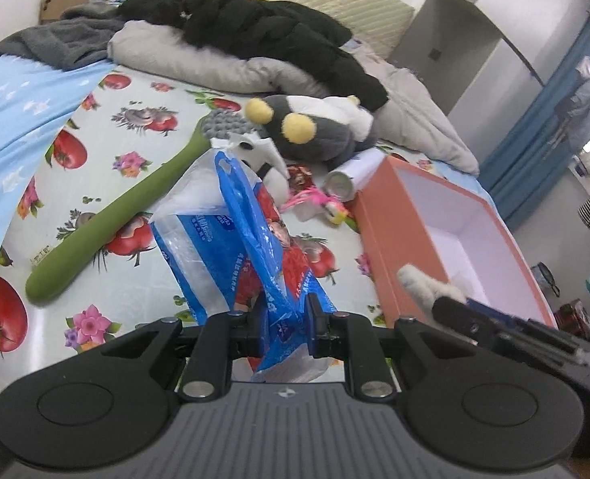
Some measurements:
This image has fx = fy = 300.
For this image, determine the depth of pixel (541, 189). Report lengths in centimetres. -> I'd estimate 176.6 centimetres.
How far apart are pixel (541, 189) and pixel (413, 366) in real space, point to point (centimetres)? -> approx 258.1 centimetres
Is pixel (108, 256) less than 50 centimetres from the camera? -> Yep
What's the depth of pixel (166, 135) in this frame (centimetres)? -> The camera is 45.9 centimetres from pixel (166, 135).
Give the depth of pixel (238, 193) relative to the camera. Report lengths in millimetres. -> 153 millimetres from the camera.
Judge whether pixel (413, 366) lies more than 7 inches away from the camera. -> Nope
